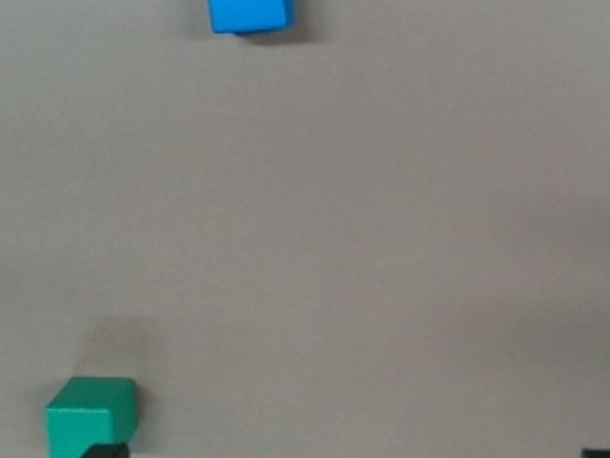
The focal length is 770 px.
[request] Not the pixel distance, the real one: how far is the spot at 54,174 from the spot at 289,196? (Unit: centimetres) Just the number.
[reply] 17.4
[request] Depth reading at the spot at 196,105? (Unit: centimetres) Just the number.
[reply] 56.5
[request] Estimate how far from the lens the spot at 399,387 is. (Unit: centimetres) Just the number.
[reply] 61.0
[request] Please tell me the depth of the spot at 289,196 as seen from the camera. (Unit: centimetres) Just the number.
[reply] 57.6
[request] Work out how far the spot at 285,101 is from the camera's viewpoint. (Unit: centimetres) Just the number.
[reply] 55.7
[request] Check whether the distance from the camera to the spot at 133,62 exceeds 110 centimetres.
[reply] No
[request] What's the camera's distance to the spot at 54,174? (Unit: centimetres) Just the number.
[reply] 59.2
